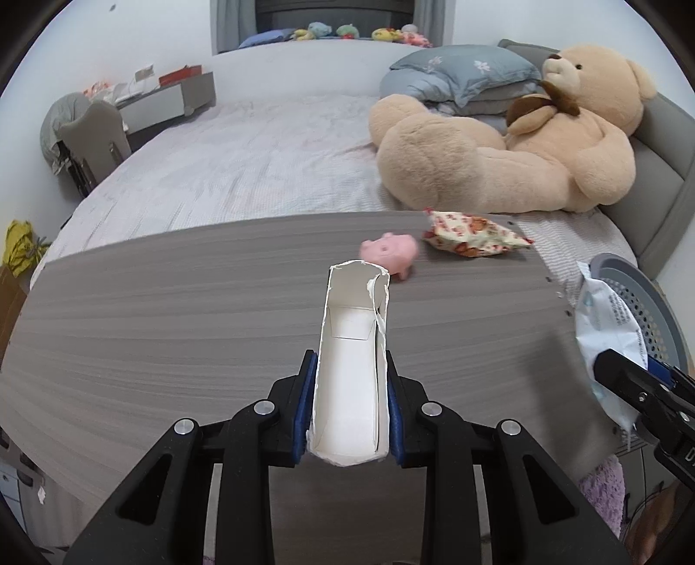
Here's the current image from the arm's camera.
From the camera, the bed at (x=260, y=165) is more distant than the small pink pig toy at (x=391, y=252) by 38.2cm.
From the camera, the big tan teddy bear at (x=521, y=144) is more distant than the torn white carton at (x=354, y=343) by 47.0cm.
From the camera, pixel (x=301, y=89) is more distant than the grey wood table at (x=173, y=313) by 106.3cm.
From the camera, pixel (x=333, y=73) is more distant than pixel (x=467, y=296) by 97.9cm.
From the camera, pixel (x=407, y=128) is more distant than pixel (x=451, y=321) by 13.0cm.
